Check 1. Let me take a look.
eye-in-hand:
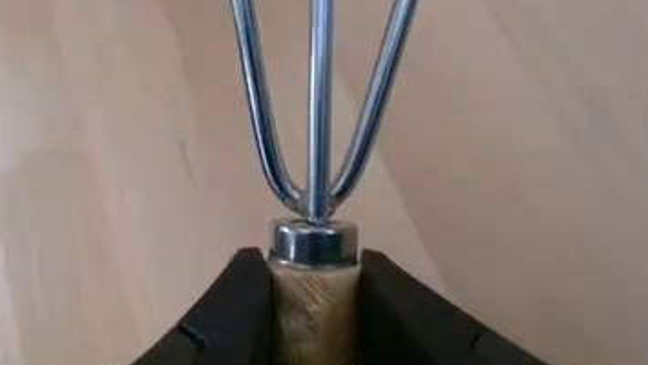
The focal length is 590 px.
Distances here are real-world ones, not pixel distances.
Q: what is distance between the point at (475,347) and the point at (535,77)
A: 4.4 inches or so.
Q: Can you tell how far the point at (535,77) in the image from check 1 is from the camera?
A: Depth: 6.5 inches.
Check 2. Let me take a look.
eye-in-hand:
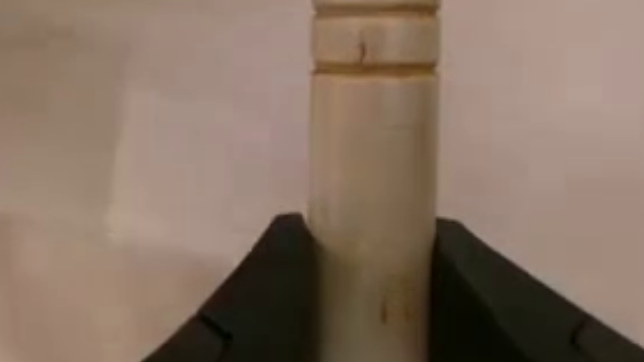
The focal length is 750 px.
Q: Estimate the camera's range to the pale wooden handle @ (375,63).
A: Around 3.7 inches.
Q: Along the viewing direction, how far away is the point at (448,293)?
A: Close to 3.5 inches.
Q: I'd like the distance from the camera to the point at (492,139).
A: Roughly 6.3 inches.
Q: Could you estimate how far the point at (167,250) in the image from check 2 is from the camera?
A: Roughly 6.7 inches.
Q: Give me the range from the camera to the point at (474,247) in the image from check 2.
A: Approximately 3.8 inches.
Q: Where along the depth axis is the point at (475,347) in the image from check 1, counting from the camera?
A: That's 2.8 inches.
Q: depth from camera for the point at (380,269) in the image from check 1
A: Roughly 3.9 inches from the viewpoint.
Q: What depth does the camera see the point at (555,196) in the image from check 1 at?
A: That's 6.1 inches.
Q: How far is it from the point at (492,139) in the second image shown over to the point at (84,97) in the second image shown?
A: I'd say 3.6 inches.
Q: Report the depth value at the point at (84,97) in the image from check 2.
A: Estimated at 6.6 inches.
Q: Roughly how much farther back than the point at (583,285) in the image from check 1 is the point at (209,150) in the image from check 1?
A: Around 1.7 inches, I think.
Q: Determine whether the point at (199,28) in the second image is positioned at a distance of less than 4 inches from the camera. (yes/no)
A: no
